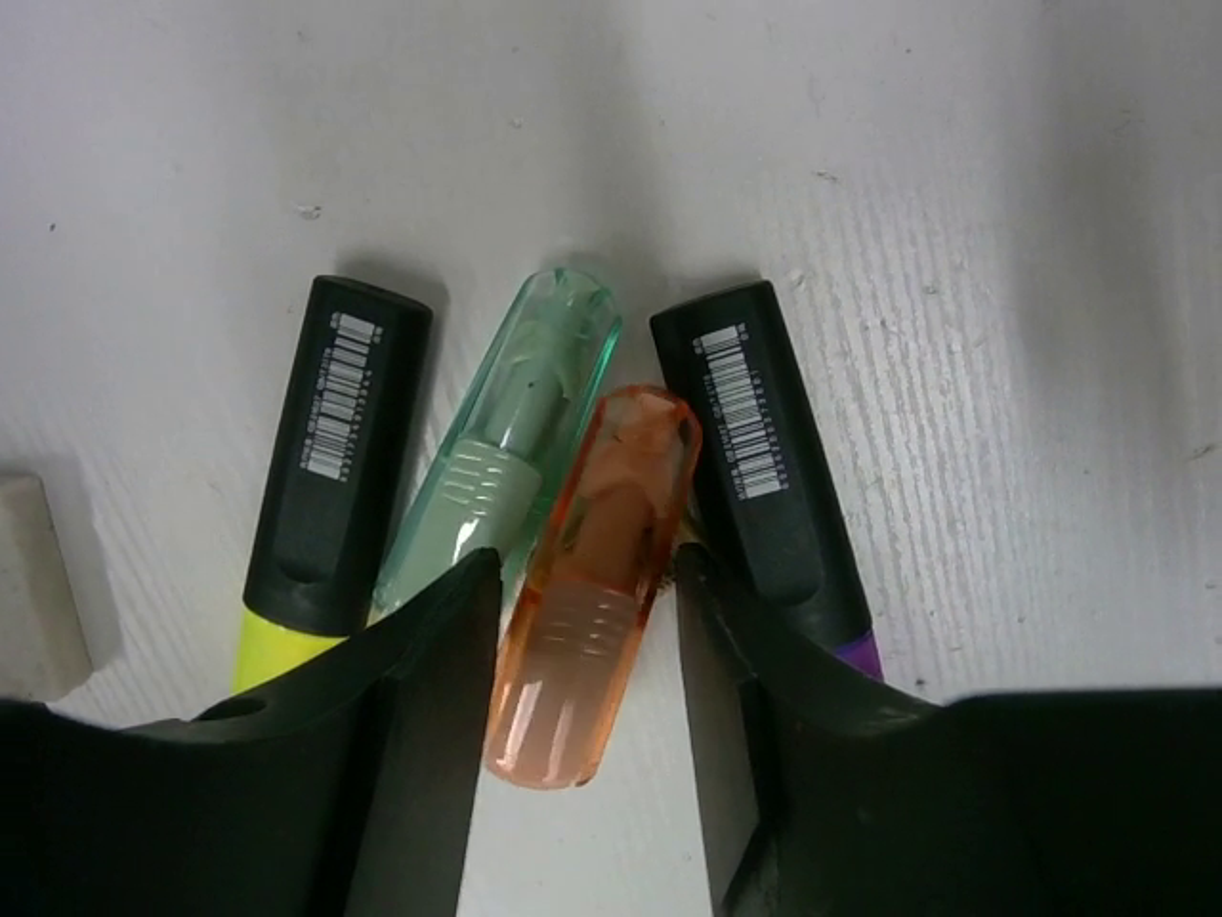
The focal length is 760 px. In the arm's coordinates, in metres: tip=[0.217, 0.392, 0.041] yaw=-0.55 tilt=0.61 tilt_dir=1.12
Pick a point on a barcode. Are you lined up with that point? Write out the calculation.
Barcode: at (739, 409)
Going straight down, the gripper lands at: (588, 561)
Gap right in the picture ≈ 0.029 m
Gap up in the picture ≈ 0.029 m
Picture right, in the arm's axes = (cos(yaw), sin(yaw)) = (cos(-0.55), sin(-0.55)) = (0.853, -0.523)
Picture up, in the arm's axes = (-sin(yaw), cos(yaw)) = (0.523, 0.853)
Move = gap right · picture right + gap up · picture up = 0.029 · (0.853, -0.523) + 0.029 · (0.523, 0.853) = (0.040, 0.010) m
Target = tip + move = (0.217, 0.392) + (0.040, 0.010) = (0.257, 0.402) m
Distance to move = √(0.040² + 0.010²) = 0.041 m
Lined up (within 0.02 m)? 0.041 ≥ 0.02, so no
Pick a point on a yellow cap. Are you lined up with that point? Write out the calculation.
Yellow cap: at (273, 650)
Going straight down, the gripper lands at: (588, 561)
Gap right in the picture ≈ -0.068 m
Gap up in the picture ≈ -0.023 m
Picture right, in the arm's axes = (cos(yaw), sin(yaw)) = (cos(-0.55), sin(-0.55)) = (0.853, -0.523)
Picture up, in the arm's axes = (-sin(yaw), cos(yaw)) = (0.523, 0.853)
Move = gap right · picture right + gap up · picture up = -0.068 · (0.853, -0.523) + (-0.023) · (0.523, 0.853) = (-0.070, 0.016) m
Target = tip + move = (0.217, 0.392) + (-0.070, 0.016) = (0.147, 0.408) m
Distance to move = √((-0.070)² + 0.016²) = 0.072 m
Lined up (within 0.02 m)? 0.072 ≥ 0.02, so no
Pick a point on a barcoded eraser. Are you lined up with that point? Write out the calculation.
Barcoded eraser: at (44, 654)
Going straight down, the gripper lands at: (588, 561)
Gap right in the picture ≈ -0.129 m
Gap up in the picture ≈ -0.029 m
Picture right, in the arm's axes = (cos(yaw), sin(yaw)) = (cos(-0.55), sin(-0.55)) = (0.853, -0.523)
Picture up, in the arm's axes = (-sin(yaw), cos(yaw)) = (0.523, 0.853)
Move = gap right · picture right + gap up · picture up = -0.129 · (0.853, -0.523) + (-0.029) · (0.523, 0.853) = (-0.125, 0.043) m
Target = tip + move = (0.217, 0.392) + (-0.125, 0.043) = (0.092, 0.435) m
Distance to move = √((-0.125)² + 0.043²) = 0.132 m
Lined up (within 0.02 m)? 0.132 ≥ 0.02, so no
